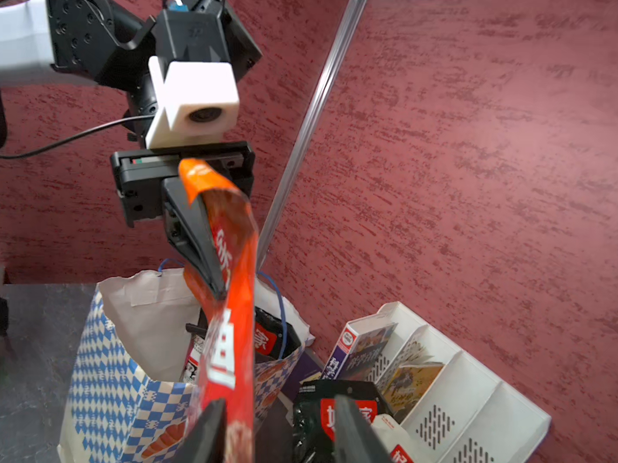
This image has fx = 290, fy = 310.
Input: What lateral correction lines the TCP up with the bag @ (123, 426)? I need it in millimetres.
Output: 158 left
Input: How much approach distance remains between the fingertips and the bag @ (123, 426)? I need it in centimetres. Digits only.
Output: 13
